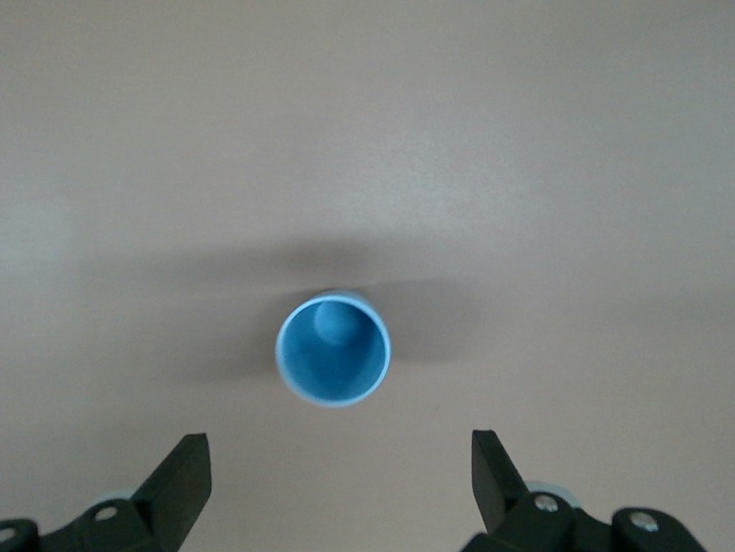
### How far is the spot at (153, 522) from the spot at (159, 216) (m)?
0.349

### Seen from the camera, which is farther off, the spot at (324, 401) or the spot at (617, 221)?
spot at (617, 221)

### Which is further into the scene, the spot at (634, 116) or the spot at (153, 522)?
spot at (634, 116)

